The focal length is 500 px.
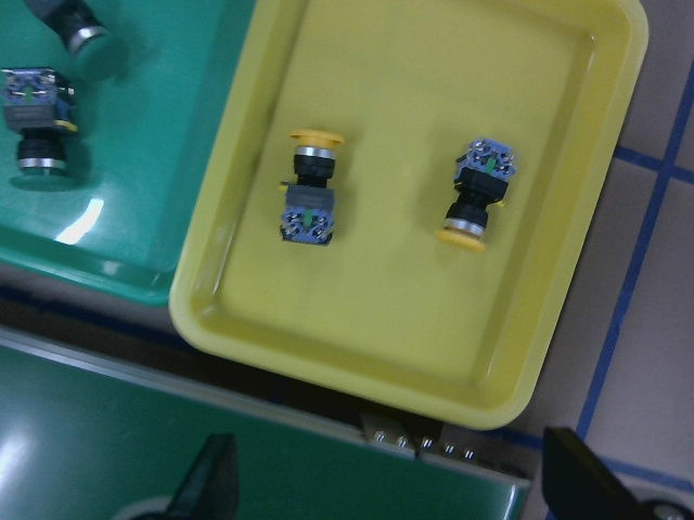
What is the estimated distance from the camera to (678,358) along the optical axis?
0.393m

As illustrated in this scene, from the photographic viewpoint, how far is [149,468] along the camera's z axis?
304 millimetres

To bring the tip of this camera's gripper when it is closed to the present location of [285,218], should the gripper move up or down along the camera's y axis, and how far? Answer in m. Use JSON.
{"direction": "up", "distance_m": 0.086}

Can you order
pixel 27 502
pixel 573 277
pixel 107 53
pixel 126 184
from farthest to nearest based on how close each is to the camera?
pixel 573 277 > pixel 126 184 > pixel 107 53 > pixel 27 502

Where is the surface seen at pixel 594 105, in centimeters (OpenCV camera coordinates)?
(17.5, -11.0, 36.0)

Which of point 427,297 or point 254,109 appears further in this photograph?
point 427,297

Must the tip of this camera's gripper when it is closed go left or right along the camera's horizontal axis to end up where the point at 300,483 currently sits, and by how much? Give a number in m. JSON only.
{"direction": "left", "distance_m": 0.042}

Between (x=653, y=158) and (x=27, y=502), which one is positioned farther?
(x=653, y=158)

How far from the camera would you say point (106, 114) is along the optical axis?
35.7cm

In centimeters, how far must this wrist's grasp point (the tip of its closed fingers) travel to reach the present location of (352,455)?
16.4

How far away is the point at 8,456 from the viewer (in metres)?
0.298

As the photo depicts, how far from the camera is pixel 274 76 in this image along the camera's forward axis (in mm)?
354

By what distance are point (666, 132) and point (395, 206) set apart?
0.215 m

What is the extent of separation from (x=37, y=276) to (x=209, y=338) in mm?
138

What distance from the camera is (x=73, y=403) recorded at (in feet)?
0.978

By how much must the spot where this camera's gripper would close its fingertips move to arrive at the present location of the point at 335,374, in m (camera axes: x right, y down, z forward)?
(-0.021, 0.021, 0.188)

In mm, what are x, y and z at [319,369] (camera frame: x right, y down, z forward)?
(-21, 76, 347)

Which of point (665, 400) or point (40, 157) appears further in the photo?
point (665, 400)

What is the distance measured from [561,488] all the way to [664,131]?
0.346 m

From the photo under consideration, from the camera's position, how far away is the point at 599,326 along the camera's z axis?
1.270 feet

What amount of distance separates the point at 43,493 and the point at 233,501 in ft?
0.761

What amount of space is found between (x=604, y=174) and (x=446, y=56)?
14.0 centimetres

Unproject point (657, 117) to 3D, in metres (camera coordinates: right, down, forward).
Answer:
(0.233, -0.108, 0.380)

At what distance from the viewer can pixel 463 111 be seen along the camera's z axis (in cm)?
37.0

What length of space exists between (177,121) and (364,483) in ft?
0.903

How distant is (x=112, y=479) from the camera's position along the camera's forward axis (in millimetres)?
303

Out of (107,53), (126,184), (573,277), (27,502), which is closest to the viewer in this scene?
(27,502)
